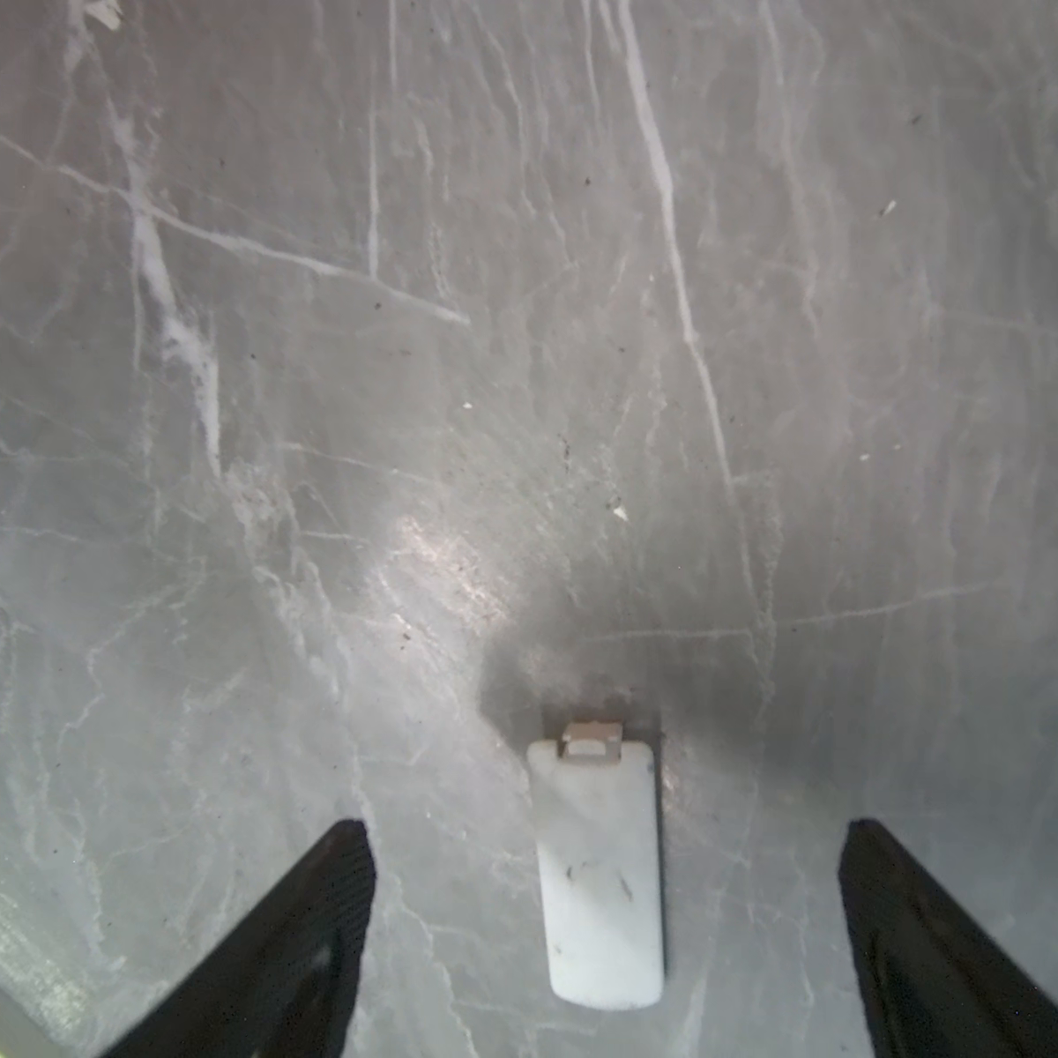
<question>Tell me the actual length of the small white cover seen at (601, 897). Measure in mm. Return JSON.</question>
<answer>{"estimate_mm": 62}</answer>
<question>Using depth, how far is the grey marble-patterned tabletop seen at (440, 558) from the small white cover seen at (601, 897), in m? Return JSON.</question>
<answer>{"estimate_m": 0.073}</answer>
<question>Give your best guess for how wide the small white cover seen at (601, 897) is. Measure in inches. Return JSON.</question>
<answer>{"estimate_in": 1.0}</answer>
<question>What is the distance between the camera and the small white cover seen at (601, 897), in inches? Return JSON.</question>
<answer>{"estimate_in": 4.8}</answer>
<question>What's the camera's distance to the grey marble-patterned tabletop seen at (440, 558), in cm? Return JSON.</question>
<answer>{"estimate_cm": 12.3}</answer>
